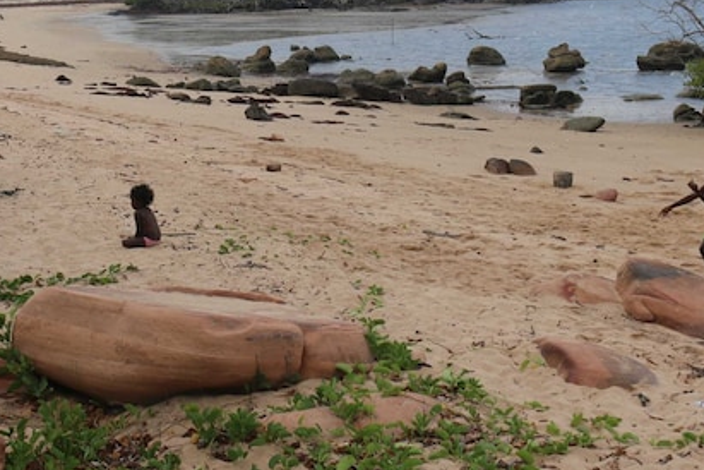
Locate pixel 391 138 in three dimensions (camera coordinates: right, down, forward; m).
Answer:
(0.81, -2.05, 21.72)

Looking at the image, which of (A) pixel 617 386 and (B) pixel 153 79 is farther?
(B) pixel 153 79

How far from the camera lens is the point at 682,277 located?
29.0 ft

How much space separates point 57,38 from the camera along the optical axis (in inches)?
2055

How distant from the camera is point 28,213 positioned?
11.2 m

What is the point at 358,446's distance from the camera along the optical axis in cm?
560

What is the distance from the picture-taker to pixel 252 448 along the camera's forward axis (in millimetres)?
5653

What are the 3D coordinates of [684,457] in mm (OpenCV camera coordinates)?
(1768, 1190, 5715)

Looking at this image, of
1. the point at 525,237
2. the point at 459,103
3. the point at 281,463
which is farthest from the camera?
the point at 459,103

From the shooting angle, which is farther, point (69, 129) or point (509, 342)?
point (69, 129)

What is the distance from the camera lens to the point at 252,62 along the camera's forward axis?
40.8 meters

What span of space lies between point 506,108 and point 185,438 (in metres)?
25.2

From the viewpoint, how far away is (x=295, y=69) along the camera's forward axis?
132 ft

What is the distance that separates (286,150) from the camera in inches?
720

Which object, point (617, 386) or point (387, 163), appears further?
point (387, 163)

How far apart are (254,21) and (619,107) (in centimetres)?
5086

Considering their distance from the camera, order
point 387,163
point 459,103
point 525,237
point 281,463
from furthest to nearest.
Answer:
1. point 459,103
2. point 387,163
3. point 525,237
4. point 281,463

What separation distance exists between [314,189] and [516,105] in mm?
17759

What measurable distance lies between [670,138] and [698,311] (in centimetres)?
1589

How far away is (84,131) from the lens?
18.4 meters

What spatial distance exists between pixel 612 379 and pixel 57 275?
474cm

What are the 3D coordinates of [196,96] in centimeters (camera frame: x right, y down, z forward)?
(-438, -387, 2820)

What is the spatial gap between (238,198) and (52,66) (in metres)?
25.3
